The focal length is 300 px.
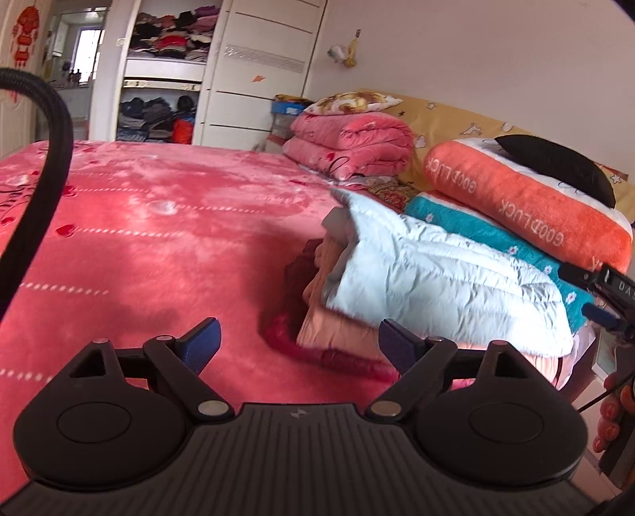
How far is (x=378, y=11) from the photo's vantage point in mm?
1575

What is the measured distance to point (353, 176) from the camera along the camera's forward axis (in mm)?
1206

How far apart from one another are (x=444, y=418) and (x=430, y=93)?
1.74m

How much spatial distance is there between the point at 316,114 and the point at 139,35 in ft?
5.89

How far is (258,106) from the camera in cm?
226.2

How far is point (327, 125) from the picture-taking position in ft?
4.11

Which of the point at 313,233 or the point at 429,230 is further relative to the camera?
the point at 313,233

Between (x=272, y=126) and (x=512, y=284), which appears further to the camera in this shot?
(x=272, y=126)

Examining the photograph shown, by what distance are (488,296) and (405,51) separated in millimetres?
1840

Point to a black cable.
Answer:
(51, 139)

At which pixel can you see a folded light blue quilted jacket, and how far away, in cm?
(436, 278), 25.3 cm

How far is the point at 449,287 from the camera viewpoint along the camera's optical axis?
0.824 feet

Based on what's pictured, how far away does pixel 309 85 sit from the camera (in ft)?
7.63

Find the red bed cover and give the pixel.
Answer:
(159,237)

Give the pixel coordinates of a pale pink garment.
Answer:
(318, 285)

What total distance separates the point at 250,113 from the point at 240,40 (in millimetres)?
656

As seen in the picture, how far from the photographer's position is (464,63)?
113.5cm

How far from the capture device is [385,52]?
62.42 inches

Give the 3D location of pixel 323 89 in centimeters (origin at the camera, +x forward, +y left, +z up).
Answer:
(217.6, -16.3, 140.3)

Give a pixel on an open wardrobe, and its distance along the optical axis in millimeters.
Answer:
(166, 79), 1900 millimeters

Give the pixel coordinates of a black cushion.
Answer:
(555, 162)

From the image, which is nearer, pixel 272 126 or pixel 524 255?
pixel 524 255

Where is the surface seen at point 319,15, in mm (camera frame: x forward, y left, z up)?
(2018, -138, 2179)
